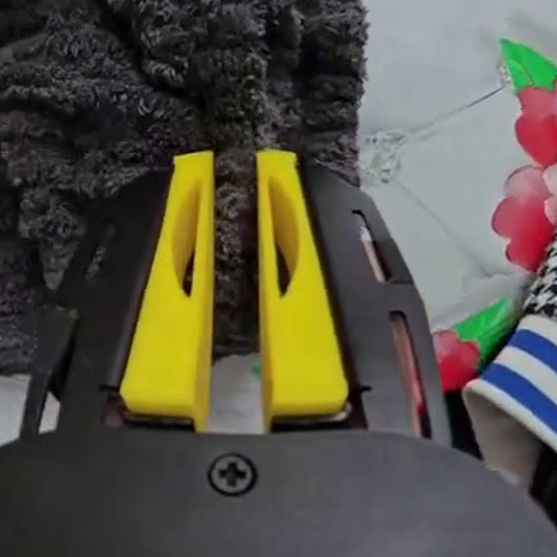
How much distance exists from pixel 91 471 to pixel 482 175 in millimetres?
305

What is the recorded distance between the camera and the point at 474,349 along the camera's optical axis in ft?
0.969

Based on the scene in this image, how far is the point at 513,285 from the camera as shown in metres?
0.290

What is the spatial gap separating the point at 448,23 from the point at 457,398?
286 mm

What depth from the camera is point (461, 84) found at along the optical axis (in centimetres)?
26.7

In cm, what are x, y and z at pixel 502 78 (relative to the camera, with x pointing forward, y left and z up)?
(26.7, -18.5, 14.3)

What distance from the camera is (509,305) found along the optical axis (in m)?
0.292

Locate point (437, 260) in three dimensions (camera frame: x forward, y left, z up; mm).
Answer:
(284, -115, 9)

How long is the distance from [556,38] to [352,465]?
0.382 meters

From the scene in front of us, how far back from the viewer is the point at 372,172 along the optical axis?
274mm

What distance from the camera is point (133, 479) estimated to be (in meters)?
0.051

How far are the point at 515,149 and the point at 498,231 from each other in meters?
0.064

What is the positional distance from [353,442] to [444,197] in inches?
10.16

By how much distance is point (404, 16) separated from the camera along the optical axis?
0.258 metres

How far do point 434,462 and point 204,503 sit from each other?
0.033 m

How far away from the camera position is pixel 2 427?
289 millimetres

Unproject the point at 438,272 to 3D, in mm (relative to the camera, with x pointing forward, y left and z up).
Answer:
(286, -116, 0)

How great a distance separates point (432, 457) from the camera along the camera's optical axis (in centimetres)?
5.8
